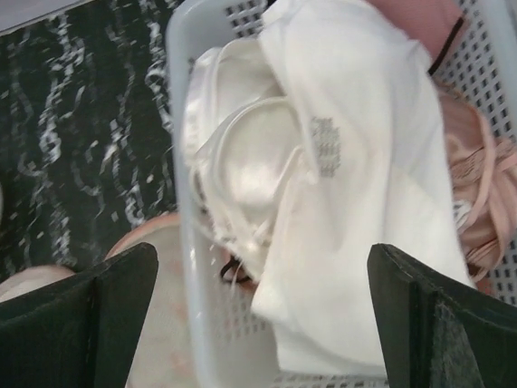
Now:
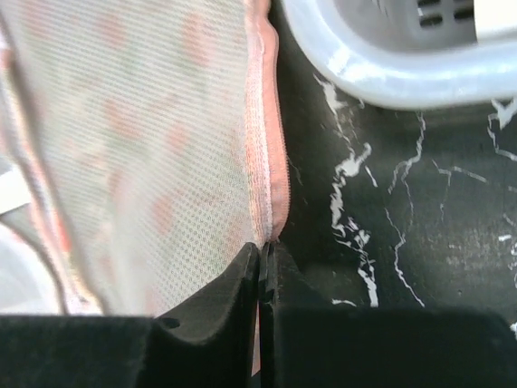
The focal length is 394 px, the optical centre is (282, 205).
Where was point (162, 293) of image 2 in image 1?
out of view
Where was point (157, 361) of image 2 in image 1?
on the gripper
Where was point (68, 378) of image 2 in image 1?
on the gripper
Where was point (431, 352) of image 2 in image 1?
on the gripper
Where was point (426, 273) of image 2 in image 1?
out of view
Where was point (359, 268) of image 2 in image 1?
out of view
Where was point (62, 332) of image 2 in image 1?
on the gripper
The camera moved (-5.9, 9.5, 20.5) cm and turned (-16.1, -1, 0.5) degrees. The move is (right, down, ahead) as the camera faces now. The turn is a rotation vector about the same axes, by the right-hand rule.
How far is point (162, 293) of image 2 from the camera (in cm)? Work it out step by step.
Same point in image 1: out of view, so can't triangulate
Depth ≈ 23.5 cm
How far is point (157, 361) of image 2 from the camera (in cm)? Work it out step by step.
Same point in image 1: it moves with the camera, so can't triangulate
Depth ≈ 3.1 cm
